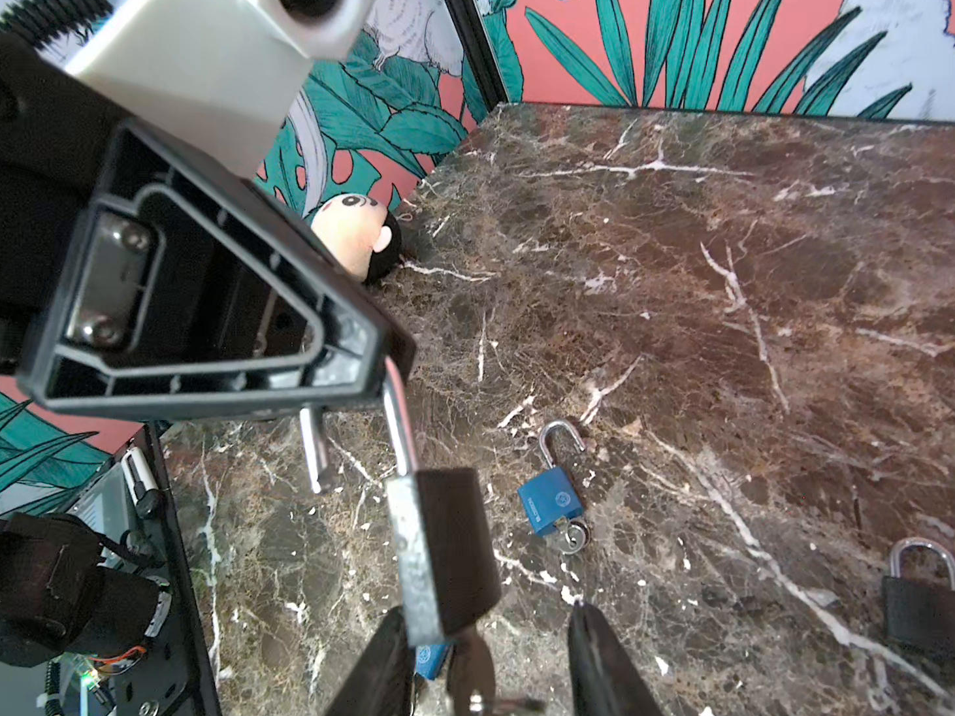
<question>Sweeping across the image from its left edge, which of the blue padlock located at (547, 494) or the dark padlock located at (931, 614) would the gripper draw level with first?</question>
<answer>the blue padlock</answer>
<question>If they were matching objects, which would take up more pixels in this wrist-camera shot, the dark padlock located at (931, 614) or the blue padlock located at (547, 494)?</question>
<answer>the dark padlock</answer>
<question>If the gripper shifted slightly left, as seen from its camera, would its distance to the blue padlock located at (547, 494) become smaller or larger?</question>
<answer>larger</answer>
